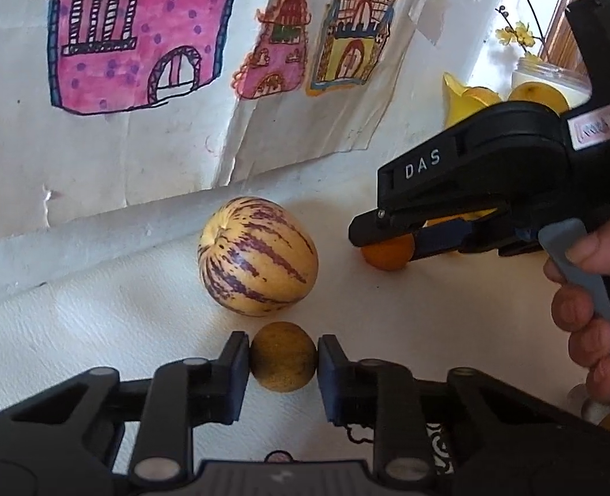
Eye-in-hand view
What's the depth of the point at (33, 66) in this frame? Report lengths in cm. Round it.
11 cm.
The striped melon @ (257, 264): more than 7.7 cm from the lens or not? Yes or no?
Yes.
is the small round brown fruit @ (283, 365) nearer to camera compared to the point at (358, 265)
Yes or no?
Yes.
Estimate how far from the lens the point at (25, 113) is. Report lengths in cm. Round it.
11 cm.
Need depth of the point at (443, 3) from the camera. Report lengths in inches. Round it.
12 in.
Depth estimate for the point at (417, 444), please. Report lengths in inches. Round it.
3 in.
